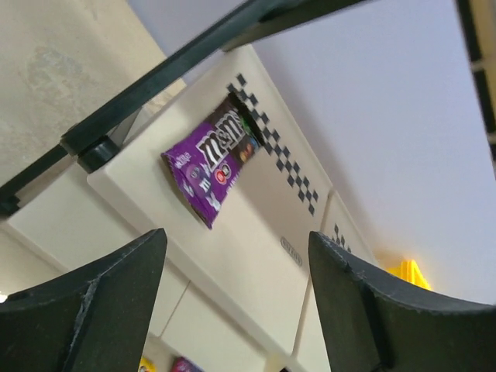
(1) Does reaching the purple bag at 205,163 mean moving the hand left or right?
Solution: left
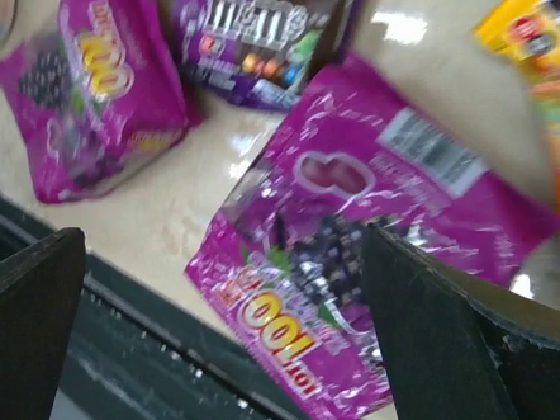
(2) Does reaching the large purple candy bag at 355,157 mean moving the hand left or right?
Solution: right
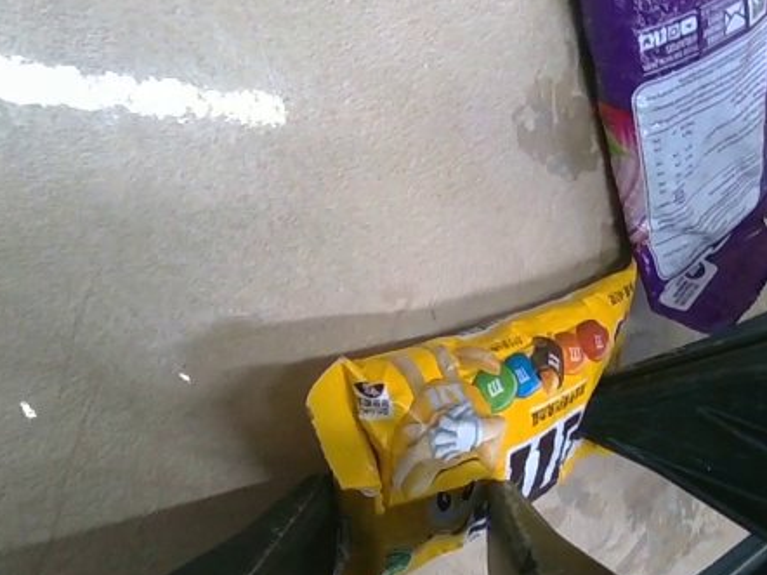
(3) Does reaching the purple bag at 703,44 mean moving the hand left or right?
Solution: right
